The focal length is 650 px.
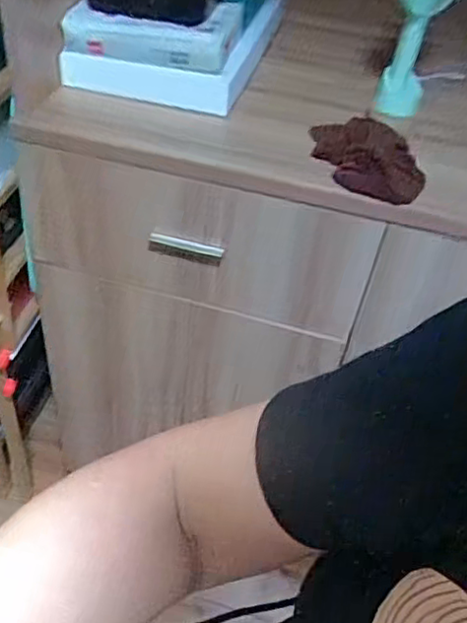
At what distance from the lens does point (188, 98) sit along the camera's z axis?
893mm

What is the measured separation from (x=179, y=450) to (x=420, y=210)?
1.878ft

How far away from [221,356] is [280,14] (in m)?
0.540

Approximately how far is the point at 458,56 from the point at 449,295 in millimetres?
391

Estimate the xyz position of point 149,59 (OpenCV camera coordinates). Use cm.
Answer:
(-11.1, -32.3, 87.8)

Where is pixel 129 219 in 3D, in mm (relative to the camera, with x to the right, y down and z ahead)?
(-139, -121, 877)

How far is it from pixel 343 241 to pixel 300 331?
0.154 meters

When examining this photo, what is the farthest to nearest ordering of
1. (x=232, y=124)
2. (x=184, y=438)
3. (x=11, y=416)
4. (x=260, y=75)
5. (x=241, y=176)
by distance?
(x=11, y=416) > (x=260, y=75) > (x=232, y=124) > (x=241, y=176) > (x=184, y=438)

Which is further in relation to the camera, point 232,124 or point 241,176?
point 232,124

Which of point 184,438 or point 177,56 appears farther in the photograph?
point 177,56

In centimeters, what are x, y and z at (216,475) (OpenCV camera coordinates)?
(-0.8, 7.5, 29.1)

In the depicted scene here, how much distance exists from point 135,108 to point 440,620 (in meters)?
0.779

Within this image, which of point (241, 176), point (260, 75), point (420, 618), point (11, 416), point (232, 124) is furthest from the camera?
point (11, 416)

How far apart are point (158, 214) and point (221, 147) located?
0.115 meters

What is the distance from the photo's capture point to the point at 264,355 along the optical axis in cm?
97.6

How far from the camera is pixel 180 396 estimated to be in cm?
106.0

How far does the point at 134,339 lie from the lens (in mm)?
1023

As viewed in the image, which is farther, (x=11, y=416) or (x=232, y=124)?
(x=11, y=416)

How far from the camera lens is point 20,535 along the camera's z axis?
0.876 feet

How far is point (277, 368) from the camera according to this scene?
3.220 feet

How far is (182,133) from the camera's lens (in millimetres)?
858

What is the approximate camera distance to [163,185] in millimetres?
831

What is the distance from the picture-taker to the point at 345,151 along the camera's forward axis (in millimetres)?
857
